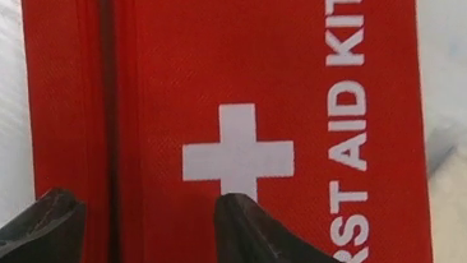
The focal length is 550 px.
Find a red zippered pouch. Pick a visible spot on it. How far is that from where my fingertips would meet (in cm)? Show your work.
Where the fingertips would meet: pixel (147, 203), depth ≈ 14.9 cm
Red zippered pouch: pixel (218, 0), depth ≈ 17.4 cm
Ahead = object depth − fingertip depth = 17.4 − 14.9 = 2.5 cm
Right of the fingertips ≈ 2.2 cm
Down from the fingertips ≈ -6.1 cm
Total distance = √(ahead² + right² + down²) = √(2.5² + 2.2² + (-6.1)²) = 6.9 cm
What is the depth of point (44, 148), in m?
0.18
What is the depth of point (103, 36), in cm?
17.9
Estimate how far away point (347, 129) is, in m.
0.18
